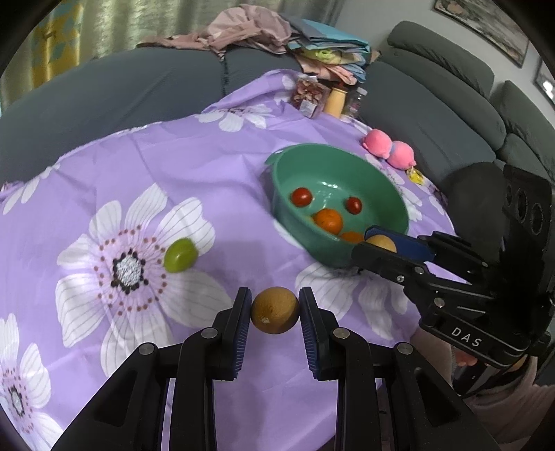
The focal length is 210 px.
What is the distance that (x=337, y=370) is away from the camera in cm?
6.5

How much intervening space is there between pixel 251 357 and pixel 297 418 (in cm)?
7.9

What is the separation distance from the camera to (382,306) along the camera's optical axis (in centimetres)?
24.7

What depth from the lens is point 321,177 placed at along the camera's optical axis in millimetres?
359

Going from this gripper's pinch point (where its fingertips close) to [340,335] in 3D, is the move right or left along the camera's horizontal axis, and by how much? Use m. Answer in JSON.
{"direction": "right", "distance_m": 0.025}

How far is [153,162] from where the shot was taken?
32.1 cm

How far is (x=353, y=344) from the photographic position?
0.229ft

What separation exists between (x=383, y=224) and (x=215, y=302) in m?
0.277

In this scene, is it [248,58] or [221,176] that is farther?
[248,58]

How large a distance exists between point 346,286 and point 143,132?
0.504m

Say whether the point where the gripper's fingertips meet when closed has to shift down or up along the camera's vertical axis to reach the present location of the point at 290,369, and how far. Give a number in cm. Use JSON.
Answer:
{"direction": "down", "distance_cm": 9.7}

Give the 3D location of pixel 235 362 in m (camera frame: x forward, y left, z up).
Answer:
(0.068, 0.015, -0.046)

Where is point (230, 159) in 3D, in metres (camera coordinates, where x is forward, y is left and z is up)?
(0.348, 0.080, 0.136)

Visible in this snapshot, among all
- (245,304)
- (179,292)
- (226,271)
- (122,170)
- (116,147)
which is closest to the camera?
(245,304)

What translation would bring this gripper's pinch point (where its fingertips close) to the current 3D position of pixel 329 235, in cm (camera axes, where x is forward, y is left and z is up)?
(8.1, -5.4, 3.7)

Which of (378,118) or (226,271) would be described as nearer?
(226,271)

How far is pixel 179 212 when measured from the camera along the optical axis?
0.245 metres

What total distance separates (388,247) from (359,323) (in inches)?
4.40

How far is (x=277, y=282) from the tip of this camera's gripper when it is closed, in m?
0.104

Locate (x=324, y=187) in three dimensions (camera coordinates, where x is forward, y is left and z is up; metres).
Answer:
(0.364, -0.085, 0.090)

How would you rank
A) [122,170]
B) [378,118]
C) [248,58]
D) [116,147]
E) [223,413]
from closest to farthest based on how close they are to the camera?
[223,413]
[122,170]
[116,147]
[248,58]
[378,118]

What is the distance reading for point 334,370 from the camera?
0.213ft

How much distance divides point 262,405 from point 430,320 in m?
0.164

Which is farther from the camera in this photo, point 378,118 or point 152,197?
point 378,118

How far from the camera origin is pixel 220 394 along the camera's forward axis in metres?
0.160

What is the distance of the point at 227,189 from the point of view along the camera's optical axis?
28.3 cm

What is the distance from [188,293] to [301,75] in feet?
2.205
